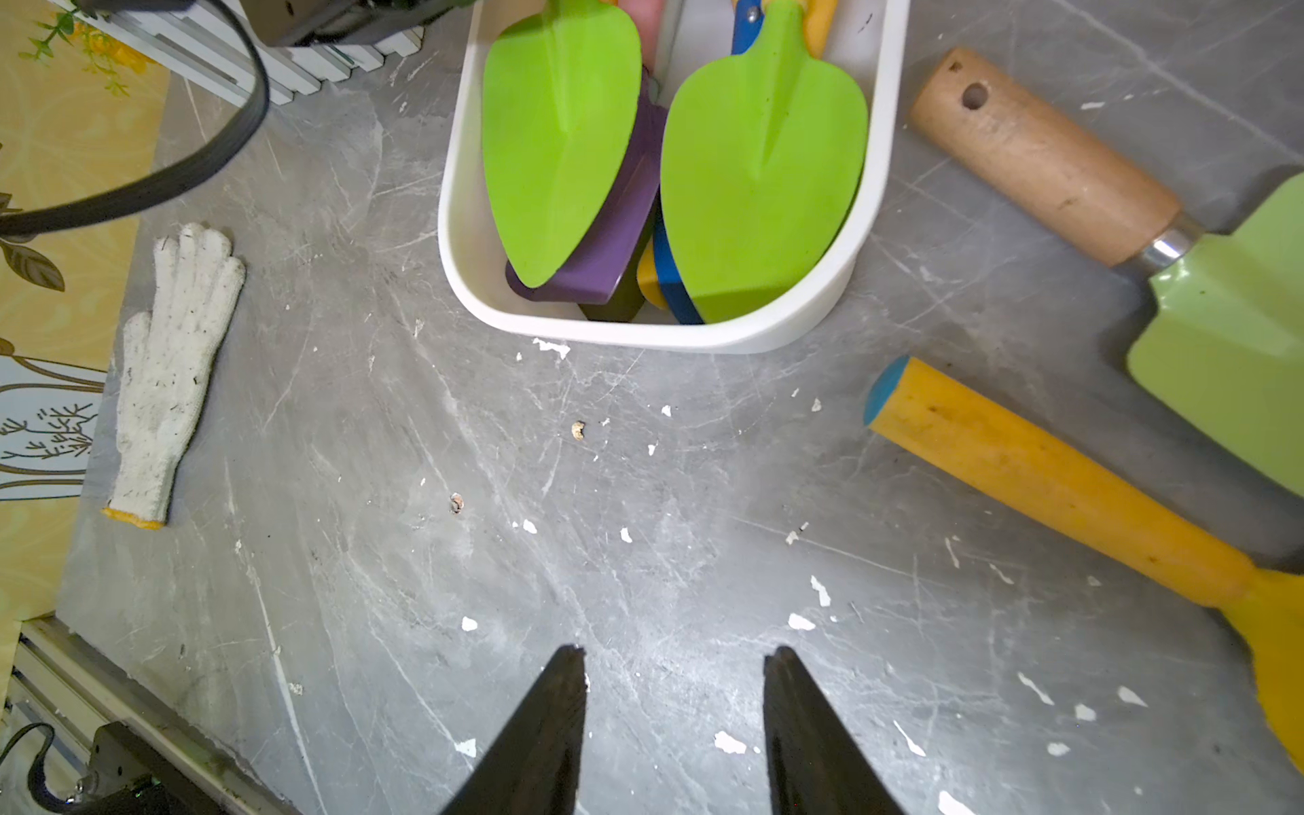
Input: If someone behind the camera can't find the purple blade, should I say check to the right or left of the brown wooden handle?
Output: Left.
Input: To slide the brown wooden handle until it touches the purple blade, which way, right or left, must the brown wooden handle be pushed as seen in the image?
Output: Left.
